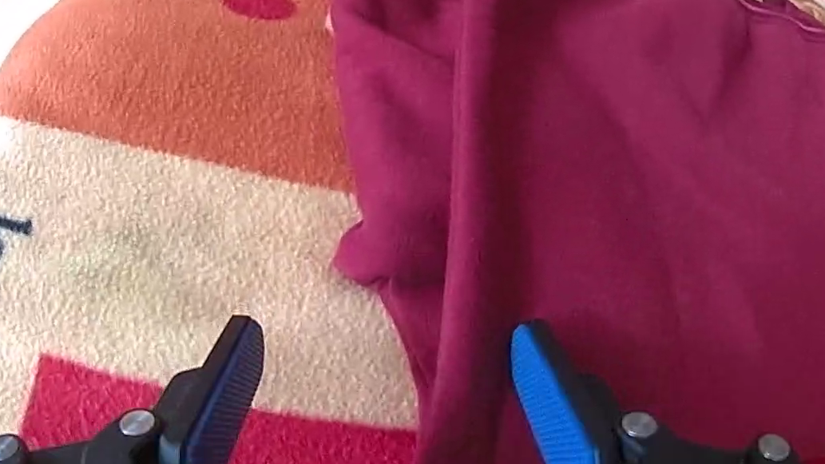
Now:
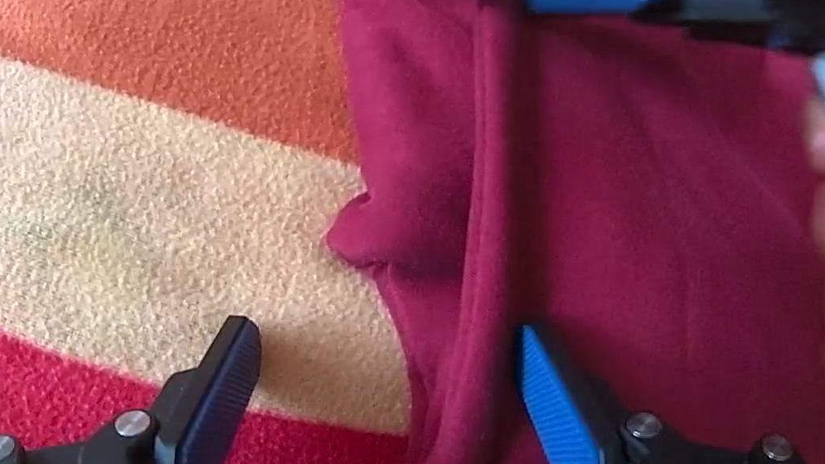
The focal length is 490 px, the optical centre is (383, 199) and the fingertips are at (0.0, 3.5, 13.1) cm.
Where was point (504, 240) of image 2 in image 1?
[484, 253]
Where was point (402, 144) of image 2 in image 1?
[392, 174]
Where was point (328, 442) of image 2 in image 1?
[342, 437]
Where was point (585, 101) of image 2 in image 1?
[563, 118]
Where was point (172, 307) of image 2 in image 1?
[203, 328]
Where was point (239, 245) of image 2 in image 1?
[258, 273]
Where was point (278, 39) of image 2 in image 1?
[281, 88]
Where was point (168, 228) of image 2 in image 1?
[196, 262]
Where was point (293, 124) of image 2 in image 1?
[299, 163]
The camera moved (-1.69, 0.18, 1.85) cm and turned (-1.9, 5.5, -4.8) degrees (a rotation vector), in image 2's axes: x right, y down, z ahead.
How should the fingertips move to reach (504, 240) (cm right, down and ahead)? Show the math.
Same point in image 1: (484, 253)
Lens distortion: small
With the camera's turn undone = (484, 253) rotated by (1.9, -5.5, 4.8) degrees = (431, 242)
Parallax in x = 431 − 504 = -73 px
Pixels from centre = 431 − 383 = 48 px
Depth = (focal length × move right − pixels from centre × move ahead) ÷ parallax = (490 × (-1.69) − 48 × 1.85) ÷ (-73) = (-828.1 − 88.8) ÷ (-73) = -916.9 ÷ (-73) = 12.6 cm
Right of the camera = (x − centre x) × depth ÷ focal length = (504 − 383) × 12.6 ÷ 490 = 3.1 cm
Down from the camera = (y − centre y) × depth ÷ focal length = (240 − 199) × 12.6 ÷ 490 = 1.1 cm
From the fingertips = (right, down, depth) − fingertips = (3.1, 1.1, 12.6) − (0.0, 3.5, 13.1) = (3.1, -2.4, -0.5) cm
Would closing now pinch that exact spot? no
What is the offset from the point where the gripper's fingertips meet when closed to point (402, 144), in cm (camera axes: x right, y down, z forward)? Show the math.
Same point in image 1: (392, 174)
Lens distortion: small
With the camera's turn undone = (392, 174) rotated by (1.9, -5.5, 4.8) degrees = (348, 156)
Parallax in x = 348 − 402 = -54 px
Pixels from centre = 348 − 383 = -35 px
Depth = (focal length × move right − pixels from centre × move ahead) ÷ parallax = (490 × (-1.69) − (-35) × 1.85) ÷ (-54) = (-828.1 − (-64.75)) ÷ (-54) = -763.35 ÷ (-54) = 14.1 cm
Right of the camera = (x − centre x) × depth ÷ focal length = (402 − 383) × 14.1 ÷ 490 = 0.5 cm
Down from the camera = (y − centre y) × depth ÷ focal length = (144 − 199) × 14.1 ÷ 490 = -1.6 cm
From the fingertips = (right, down, depth) − fingertips = (0.5, -1.6, 14.1) − (0.0, 3.5, 13.1) = (0.5, -5.1, 1.0) cm
Would closing now pinch that exact spot? no
